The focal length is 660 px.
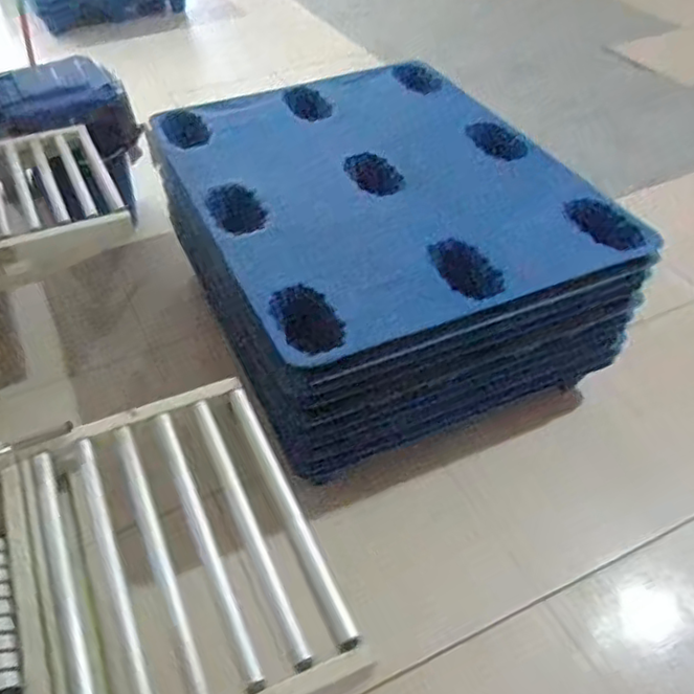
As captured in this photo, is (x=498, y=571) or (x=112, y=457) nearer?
(x=112, y=457)

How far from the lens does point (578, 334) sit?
179.7 cm

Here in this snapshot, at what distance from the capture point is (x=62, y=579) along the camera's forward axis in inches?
38.90

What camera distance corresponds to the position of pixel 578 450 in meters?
1.988

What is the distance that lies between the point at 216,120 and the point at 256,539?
4.364 ft

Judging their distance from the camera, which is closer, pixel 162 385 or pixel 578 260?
pixel 578 260

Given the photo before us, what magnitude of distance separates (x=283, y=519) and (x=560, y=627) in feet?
2.517

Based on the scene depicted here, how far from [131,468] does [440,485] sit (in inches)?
34.16

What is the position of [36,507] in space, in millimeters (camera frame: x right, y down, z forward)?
(-514, 263, 1052)

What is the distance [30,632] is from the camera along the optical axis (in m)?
0.923

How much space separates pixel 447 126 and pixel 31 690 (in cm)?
172.4

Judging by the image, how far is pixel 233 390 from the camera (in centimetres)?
123.3

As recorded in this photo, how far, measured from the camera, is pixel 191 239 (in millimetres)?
1817

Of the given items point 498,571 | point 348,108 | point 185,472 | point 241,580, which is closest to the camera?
point 241,580

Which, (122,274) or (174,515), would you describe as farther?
(122,274)

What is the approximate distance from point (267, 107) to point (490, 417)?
1.122m

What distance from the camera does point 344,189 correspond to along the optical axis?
1.743 metres

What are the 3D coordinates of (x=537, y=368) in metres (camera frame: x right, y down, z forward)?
(0.516, 0.058, 1.840)

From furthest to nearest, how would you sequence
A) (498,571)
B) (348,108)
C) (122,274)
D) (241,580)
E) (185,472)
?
(122,274)
(348,108)
(498,571)
(185,472)
(241,580)

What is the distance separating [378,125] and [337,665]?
1517 mm

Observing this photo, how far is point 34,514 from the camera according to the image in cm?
104.4

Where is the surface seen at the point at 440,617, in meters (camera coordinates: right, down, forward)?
(0.219, 0.647, 1.595)

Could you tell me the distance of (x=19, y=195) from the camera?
5.768 ft
